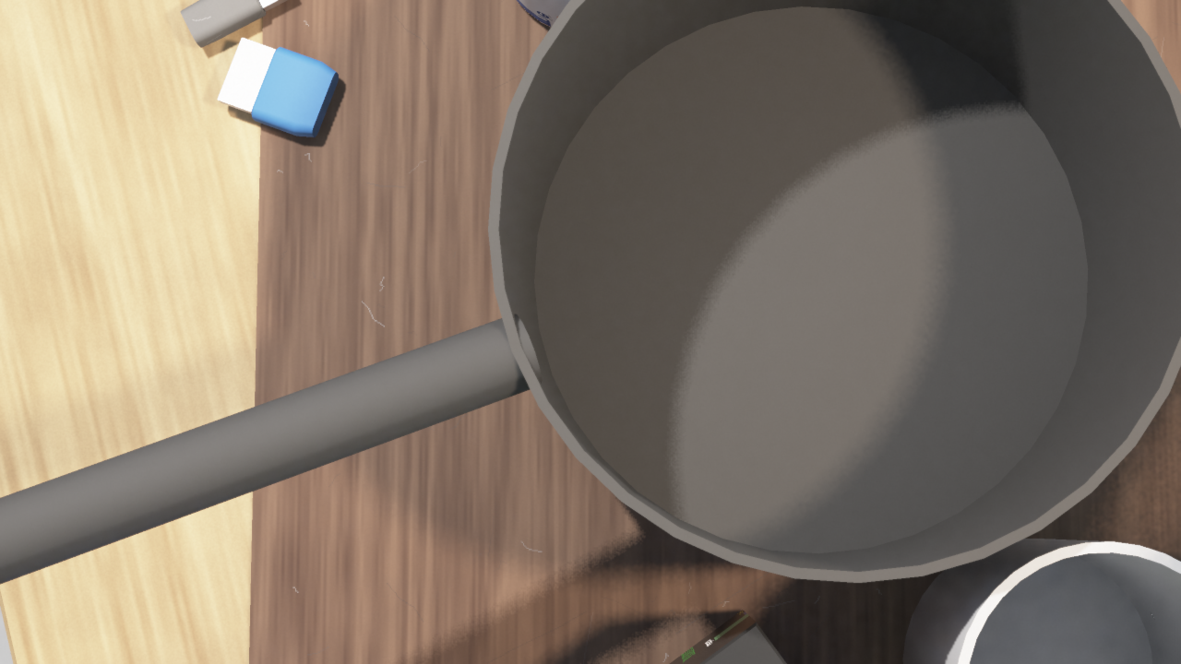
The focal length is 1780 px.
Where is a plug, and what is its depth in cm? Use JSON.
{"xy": [280, 88], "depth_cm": 61.3}
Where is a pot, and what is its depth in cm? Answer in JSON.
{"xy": [778, 287], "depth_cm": 60.7}
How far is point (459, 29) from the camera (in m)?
0.624
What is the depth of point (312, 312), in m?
0.615
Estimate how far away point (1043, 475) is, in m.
0.544
